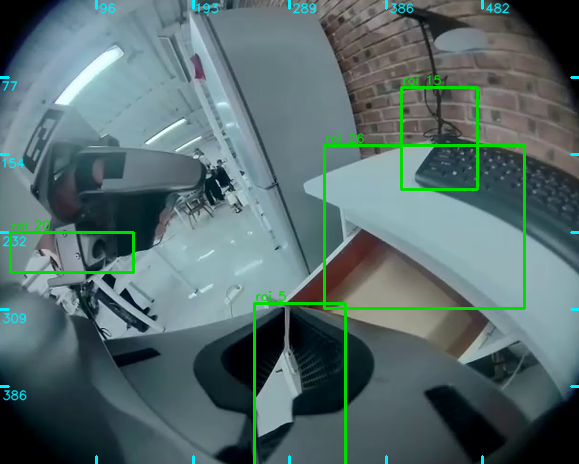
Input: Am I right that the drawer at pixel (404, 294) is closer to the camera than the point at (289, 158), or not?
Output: Yes.
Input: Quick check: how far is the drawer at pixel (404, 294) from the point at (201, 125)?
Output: 200.5 inches.
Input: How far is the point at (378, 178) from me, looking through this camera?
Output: 7.0 inches.
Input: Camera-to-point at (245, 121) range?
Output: 16.0 inches.
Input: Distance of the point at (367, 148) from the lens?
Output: 25.3 inches.
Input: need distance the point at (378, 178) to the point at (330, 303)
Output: 11.2 inches.
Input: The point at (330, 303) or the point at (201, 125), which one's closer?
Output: The point at (330, 303).
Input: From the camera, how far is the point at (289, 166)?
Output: 21.2 inches.
